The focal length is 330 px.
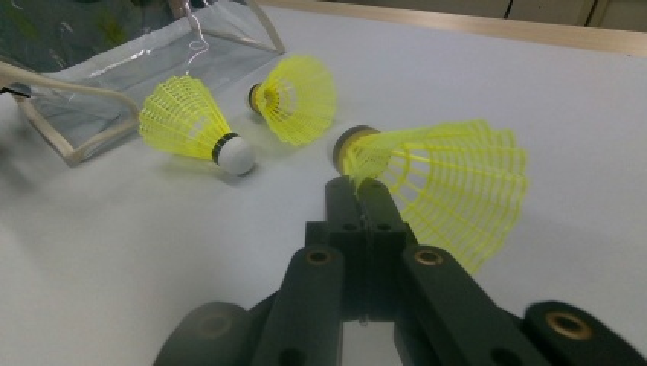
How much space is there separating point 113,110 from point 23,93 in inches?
3.12

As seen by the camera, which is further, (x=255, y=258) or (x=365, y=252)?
(x=255, y=258)

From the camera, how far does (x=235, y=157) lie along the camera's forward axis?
0.743 ft

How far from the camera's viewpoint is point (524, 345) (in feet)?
0.16

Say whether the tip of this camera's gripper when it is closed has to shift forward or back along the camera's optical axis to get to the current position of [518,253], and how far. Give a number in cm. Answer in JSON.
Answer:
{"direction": "forward", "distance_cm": 5.3}

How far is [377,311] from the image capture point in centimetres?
8.3

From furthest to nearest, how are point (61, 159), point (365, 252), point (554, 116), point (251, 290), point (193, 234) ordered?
point (61, 159)
point (554, 116)
point (193, 234)
point (251, 290)
point (365, 252)

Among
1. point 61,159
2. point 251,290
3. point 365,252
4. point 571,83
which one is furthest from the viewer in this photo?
point 61,159

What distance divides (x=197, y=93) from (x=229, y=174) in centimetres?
6.3

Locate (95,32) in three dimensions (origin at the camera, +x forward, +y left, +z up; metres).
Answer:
(0.278, 0.192, 0.128)

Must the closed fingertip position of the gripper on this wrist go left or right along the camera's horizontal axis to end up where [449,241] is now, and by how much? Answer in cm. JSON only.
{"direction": "right", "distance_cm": 5.0}

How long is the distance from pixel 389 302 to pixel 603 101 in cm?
25.8

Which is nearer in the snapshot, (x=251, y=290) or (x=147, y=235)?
(x=251, y=290)

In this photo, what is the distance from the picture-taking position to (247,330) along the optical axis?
0.06m

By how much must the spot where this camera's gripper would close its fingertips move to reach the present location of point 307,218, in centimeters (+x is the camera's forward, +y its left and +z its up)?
(9.0, 1.8, -1.3)

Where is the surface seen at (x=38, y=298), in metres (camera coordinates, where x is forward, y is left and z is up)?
(0.191, 0.165, -0.067)

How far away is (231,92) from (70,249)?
196 mm

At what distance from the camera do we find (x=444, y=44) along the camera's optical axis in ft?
1.10

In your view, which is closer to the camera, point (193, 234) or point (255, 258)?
point (255, 258)

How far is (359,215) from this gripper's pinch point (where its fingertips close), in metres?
0.02

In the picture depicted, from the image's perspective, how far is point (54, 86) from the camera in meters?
0.23

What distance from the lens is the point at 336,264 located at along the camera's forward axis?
0.07 metres

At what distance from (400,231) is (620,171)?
0.624 feet

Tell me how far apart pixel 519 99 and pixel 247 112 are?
226 millimetres

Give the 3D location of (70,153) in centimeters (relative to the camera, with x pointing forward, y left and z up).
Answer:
(28.1, 21.5, 2.6)

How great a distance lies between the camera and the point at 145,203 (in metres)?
0.23

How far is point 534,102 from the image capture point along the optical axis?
0.25 m
